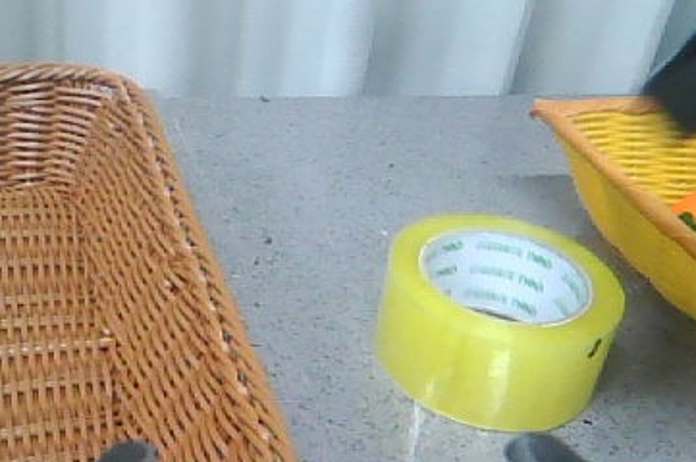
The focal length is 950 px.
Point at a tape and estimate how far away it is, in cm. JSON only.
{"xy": [488, 341], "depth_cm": 40.1}
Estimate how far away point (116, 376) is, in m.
0.385
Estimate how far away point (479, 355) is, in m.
0.404
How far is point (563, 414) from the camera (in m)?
0.427
